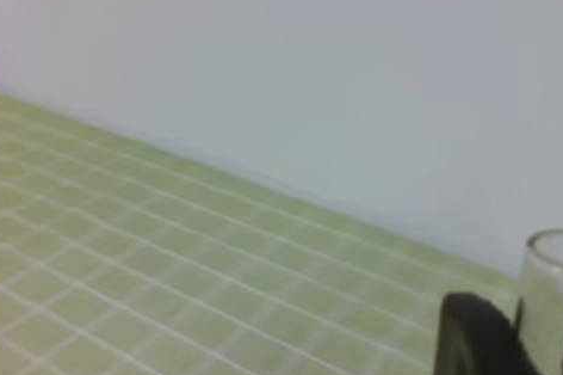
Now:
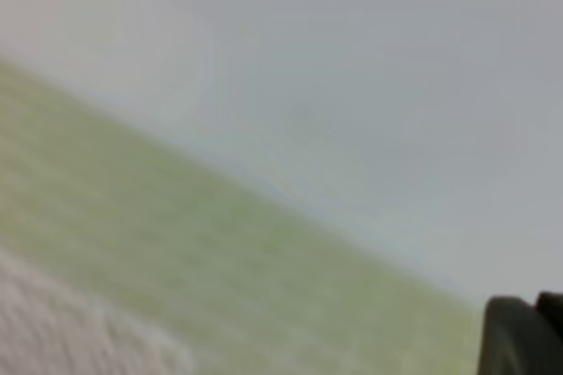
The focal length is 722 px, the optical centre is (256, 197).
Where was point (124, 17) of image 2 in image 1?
[430, 144]
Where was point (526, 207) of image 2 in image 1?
out of view
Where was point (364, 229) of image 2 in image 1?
out of view
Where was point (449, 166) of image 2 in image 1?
out of view
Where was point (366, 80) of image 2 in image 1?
out of view
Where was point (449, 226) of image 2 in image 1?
out of view
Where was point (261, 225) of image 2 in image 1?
out of view
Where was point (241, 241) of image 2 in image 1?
out of view
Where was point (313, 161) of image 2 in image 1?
out of view
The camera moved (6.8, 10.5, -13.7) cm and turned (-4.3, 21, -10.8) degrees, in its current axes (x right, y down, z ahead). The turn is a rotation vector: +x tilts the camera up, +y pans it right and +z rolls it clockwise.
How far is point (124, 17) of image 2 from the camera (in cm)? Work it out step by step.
Match in image 1: (430, 144)
Lens distortion: small
Without the rotation = (430, 144) rotated by (4.3, -21, 10.8) degrees = (175, 99)
Parallax in y = 99 - 17 = 82 px
Pixels from centre = 99 - 197 = -98 px
Depth = (focal length · move down - pixels from centre · move ahead) / parallax = (722 · 10.5 - (-98) · (-13.7)) / 82 = (7581 - 1342.6) / 82 = 6238.4 / 82 = 76.1 cm
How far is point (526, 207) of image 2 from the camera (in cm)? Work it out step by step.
Match in image 1: out of view, so can't triangulate
Depth by eye ≈ 66.2 cm
